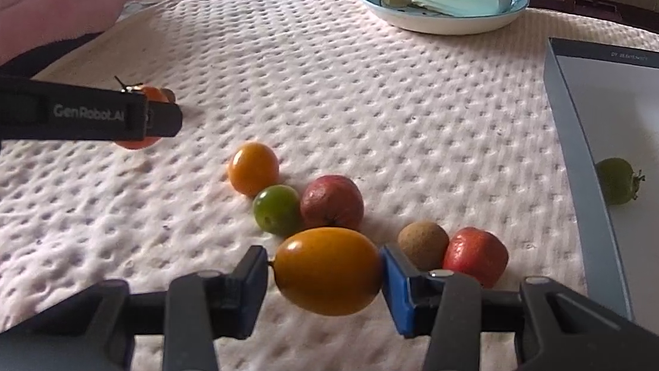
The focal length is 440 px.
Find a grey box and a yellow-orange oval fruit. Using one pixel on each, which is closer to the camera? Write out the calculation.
Grey box: at (567, 138), depth ≈ 26.1 cm
Yellow-orange oval fruit: at (328, 271), depth ≈ 12.3 cm
Compare the depths: 12.3 < 26.1
Closer to the camera: yellow-orange oval fruit
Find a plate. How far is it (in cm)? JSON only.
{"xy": [445, 22], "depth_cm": 42.0}
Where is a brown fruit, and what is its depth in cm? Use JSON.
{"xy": [423, 244], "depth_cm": 20.3}
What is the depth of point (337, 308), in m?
0.125
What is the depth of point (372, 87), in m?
0.371
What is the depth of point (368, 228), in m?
0.242
